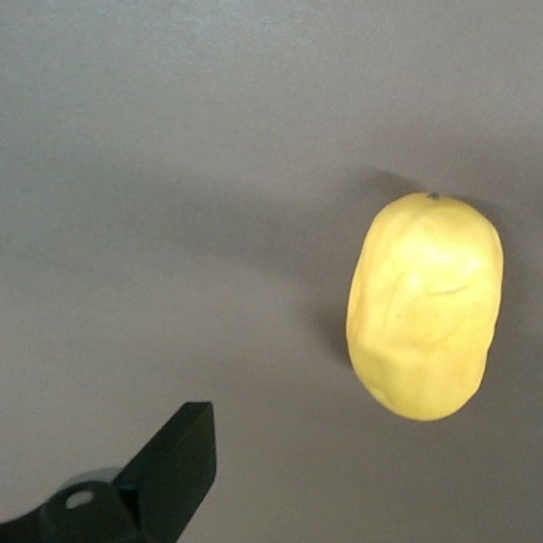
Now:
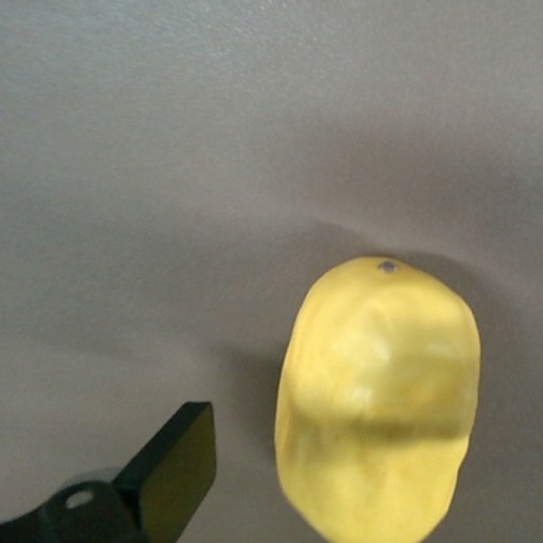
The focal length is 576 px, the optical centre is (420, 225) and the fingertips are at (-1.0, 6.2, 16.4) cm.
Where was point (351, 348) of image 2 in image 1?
[407, 251]
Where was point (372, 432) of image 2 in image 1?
[421, 316]
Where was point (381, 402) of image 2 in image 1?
[429, 291]
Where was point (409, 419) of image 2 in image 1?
[449, 306]
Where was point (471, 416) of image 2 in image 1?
[496, 307]
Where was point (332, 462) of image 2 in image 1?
[391, 338]
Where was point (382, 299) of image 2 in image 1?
[431, 216]
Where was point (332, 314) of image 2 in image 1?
[393, 228]
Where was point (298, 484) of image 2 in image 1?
[364, 357]
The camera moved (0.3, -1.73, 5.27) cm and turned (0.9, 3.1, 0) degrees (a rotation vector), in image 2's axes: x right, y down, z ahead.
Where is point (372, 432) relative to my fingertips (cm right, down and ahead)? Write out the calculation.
Match in image 1: (421, 316)
Lens distortion: small
With the camera's turn undone = (421, 316) rotated by (-0.9, -3.1, 0) degrees = (390, 325)
Disparity in y = 325 − 432 = -107 px
Pixels from centre = 325 − 225 = 100 px
Depth = (focal length × move down − pixels from centre × move ahead) ÷ disparity = (576 × (-1.73) − 100 × 5.27) ÷ (-107) = (-996.48 − 527) ÷ (-107) = -1523.48 ÷ (-107) = 14.2 cm
Right of the camera = (x − centre x) × depth ÷ focal length = (372 − 420) × 14.2 ÷ 576 = -1.2 cm
Down from the camera = (y − centre y) × depth ÷ focal length = (432 − 225) × 14.2 ÷ 576 = 5.1 cm
From the fingertips = (right, down, depth) − fingertips = (-1.2, 5.1, 14.2) − (-1.0, 6.2, 16.4) = (-0.2, -1.1, -2.2) cm
Is that point where the fingertips would close? maybe
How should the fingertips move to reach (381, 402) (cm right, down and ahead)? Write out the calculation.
Match in image 1: (429, 291)
Lens distortion: small
With the camera's turn undone = (429, 291) rotated by (-0.9, -3.1, 0) degrees = (398, 300)
Disparity in y = 300 − 402 = -102 px
Pixels from centre = 300 − 225 = 75 px
Depth = (focal length × move down − pixels from centre × move ahead) ÷ disparity = (576 × (-1.73) − 75 × 5.27) ÷ (-102) = (-996.48 − 395.25) ÷ (-102) = -1391.73 ÷ (-102) = 13.6 cm
Right of the camera = (x − centre x) × depth ÷ focal length = (381 − 420) × 13.6 ÷ 576 = -0.9 cm
Down from the camera = (y − centre y) × depth ÷ focal length = (402 − 225) × 13.6 ÷ 576 = 4.2 cm
From the fingertips = (right, down, depth) − fingertips = (-0.9, 4.2, 13.6) − (-1.0, 6.2, 16.4) = (0.1, -2.0, -2.8) cm
Is that point where the fingertips would close? no
